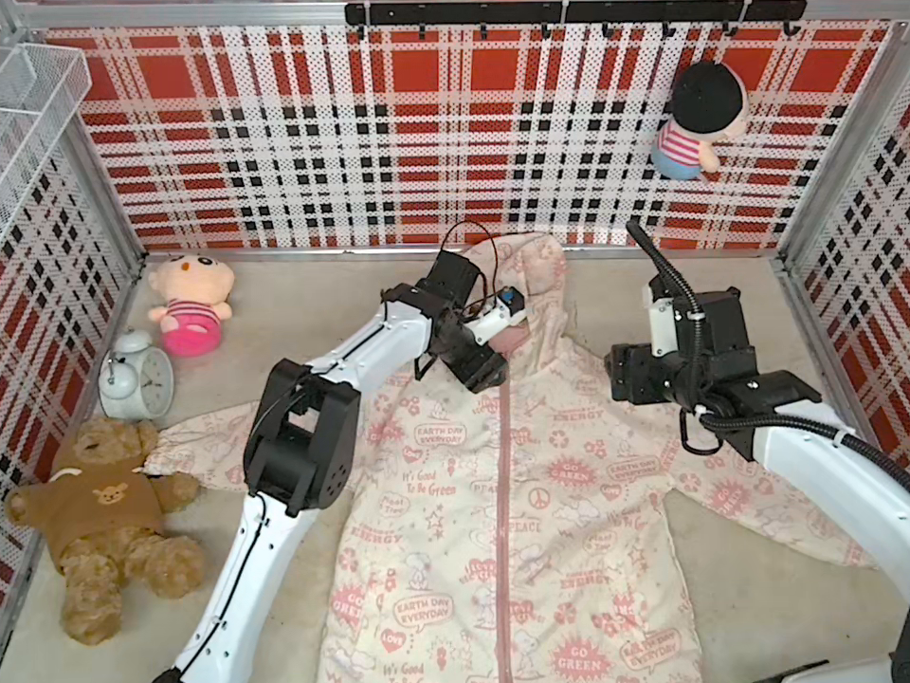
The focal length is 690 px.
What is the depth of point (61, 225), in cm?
106.6
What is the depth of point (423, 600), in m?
0.843
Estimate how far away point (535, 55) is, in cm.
99.6
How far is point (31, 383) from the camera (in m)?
0.977
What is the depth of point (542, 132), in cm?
110.8
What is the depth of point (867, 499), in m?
0.502
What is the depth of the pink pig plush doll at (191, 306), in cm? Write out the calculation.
Edge pixels: (191, 254), (191, 357)
Actual size ~ 16.4 cm
Size in the image = 357 - 254 = 103 px
Depth = focal length * actual size / size in the image = 690 * 16.4 / 103 = 109.9 cm
